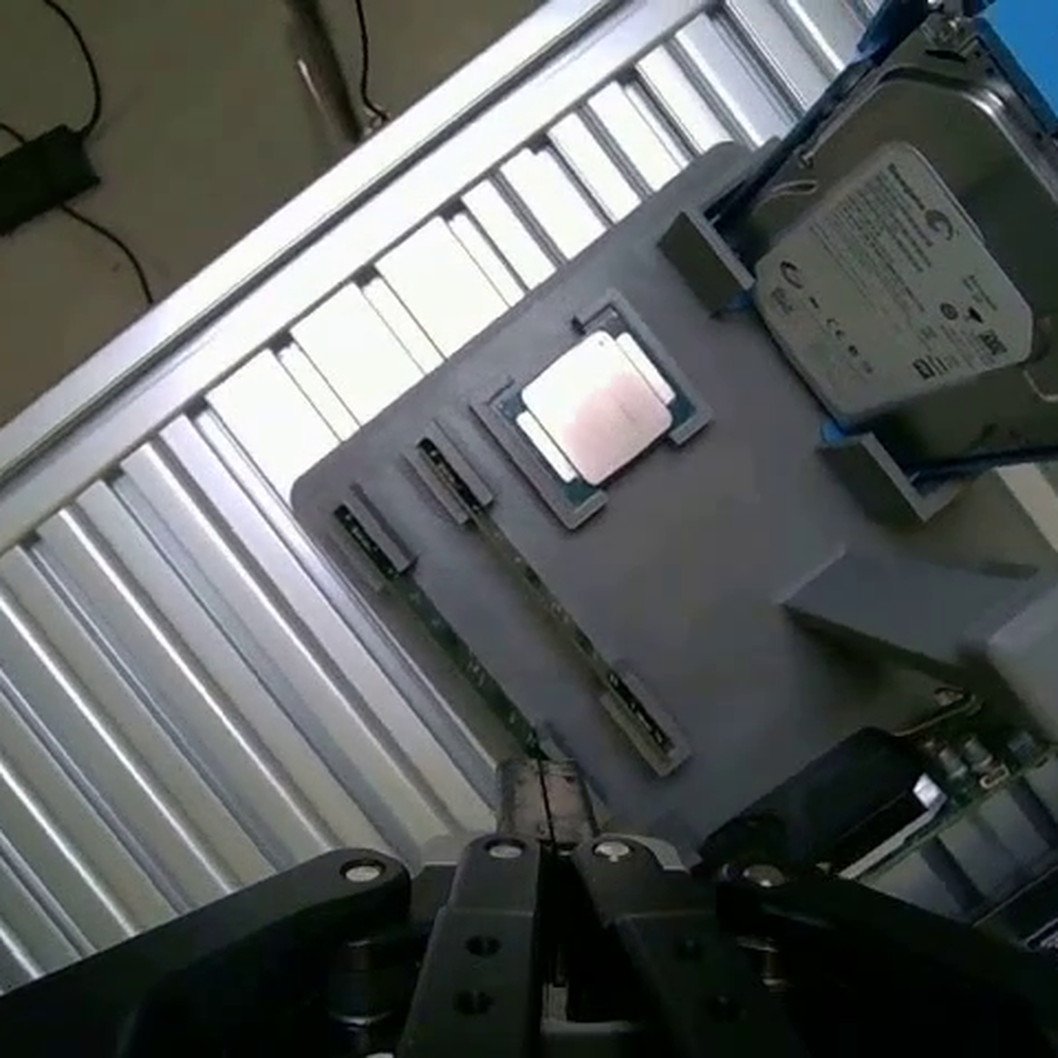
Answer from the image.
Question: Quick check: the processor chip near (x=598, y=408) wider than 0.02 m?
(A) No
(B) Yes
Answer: B

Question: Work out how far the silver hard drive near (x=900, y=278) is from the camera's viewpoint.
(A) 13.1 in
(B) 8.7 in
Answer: B

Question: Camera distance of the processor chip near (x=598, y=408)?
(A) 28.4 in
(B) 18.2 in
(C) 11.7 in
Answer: C

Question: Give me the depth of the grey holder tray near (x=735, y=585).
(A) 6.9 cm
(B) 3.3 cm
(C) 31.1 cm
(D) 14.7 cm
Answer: C

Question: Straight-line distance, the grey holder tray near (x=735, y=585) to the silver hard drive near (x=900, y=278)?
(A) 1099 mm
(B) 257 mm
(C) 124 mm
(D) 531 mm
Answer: C

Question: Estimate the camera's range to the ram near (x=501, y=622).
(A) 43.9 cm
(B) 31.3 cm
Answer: B

